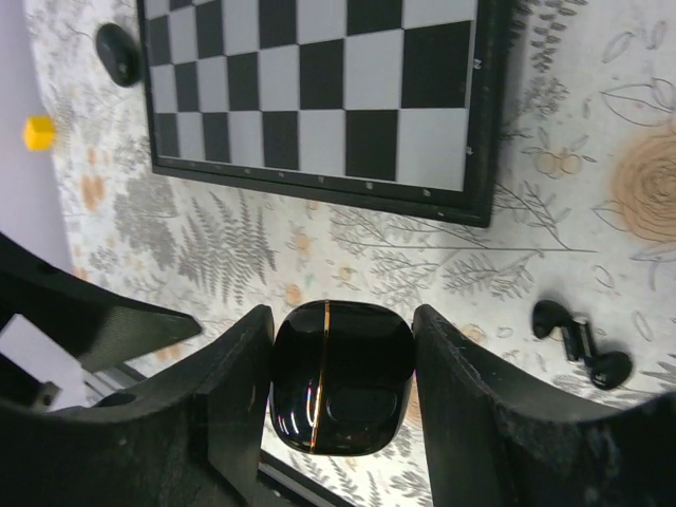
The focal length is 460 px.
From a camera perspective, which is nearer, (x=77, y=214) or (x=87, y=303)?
(x=87, y=303)

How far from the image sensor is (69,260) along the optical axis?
2.357 feet

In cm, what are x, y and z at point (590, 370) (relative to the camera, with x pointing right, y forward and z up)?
(10.8, 19.2, -5.0)

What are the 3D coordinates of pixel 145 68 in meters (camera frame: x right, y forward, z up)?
(-0.160, 0.381, 0.154)

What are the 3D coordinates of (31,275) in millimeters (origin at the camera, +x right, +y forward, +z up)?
(-145, 216, -10)

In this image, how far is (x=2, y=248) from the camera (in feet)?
0.711

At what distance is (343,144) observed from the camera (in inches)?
9.76

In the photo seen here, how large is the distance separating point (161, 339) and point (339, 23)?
18.8cm

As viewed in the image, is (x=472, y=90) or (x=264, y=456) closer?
(x=472, y=90)

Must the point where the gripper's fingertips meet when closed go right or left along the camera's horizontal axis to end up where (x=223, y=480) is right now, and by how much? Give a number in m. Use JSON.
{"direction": "left", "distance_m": 0.023}

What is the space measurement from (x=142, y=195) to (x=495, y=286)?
1.263 ft

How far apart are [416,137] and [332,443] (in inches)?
5.61

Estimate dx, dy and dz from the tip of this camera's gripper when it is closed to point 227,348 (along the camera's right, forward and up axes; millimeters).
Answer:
(-27, -45, -2)

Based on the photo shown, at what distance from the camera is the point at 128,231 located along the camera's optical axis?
1.705 ft

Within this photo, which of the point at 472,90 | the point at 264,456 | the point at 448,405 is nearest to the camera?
the point at 448,405

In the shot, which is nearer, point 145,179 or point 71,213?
point 145,179

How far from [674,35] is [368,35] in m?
0.127

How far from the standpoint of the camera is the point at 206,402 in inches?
2.93

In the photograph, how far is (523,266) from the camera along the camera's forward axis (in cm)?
21.4

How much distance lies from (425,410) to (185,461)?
0.228 ft

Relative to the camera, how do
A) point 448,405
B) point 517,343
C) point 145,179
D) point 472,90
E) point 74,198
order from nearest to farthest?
point 448,405, point 472,90, point 517,343, point 145,179, point 74,198

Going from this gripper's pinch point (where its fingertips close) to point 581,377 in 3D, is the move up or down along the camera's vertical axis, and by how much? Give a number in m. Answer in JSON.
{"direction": "down", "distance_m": 0.037}

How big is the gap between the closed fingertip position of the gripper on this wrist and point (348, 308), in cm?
1.1

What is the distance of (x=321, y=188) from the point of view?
266 mm

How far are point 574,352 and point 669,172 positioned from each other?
0.083 meters

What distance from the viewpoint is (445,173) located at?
0.688 ft

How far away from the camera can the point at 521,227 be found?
21.1cm
